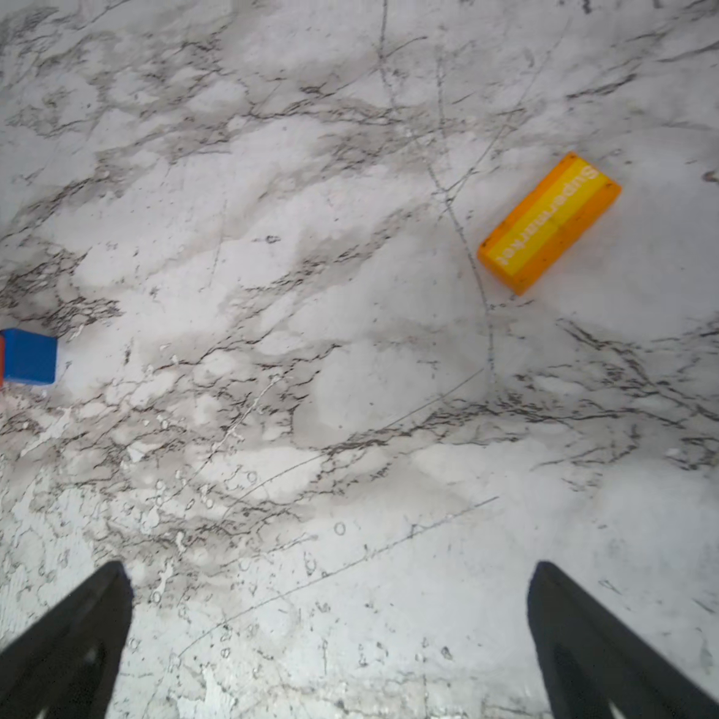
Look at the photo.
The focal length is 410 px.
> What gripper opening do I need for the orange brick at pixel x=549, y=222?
about 2.9 cm
